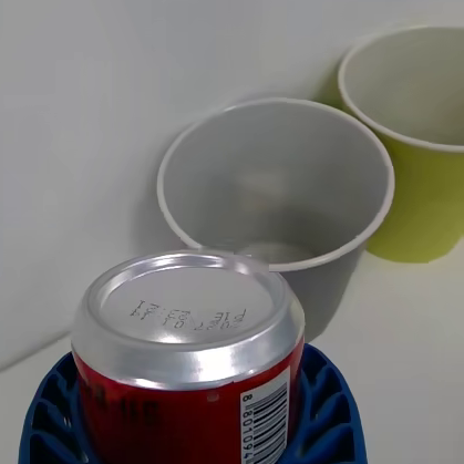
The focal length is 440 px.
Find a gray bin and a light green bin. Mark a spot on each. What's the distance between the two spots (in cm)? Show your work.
Gray bin: at (277, 192), depth ≈ 54.1 cm
Light green bin: at (420, 147), depth ≈ 38.6 cm
Difference across the image ≈ 10.5 cm
Depth difference = 54.1 − 38.6 = 15.5 cm
Distance = √(difference across the image² + depth difference²) = √(10.5² + 15.5²) = 18.7 cm
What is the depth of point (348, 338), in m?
0.518
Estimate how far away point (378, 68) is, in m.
0.515
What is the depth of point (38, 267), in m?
0.468
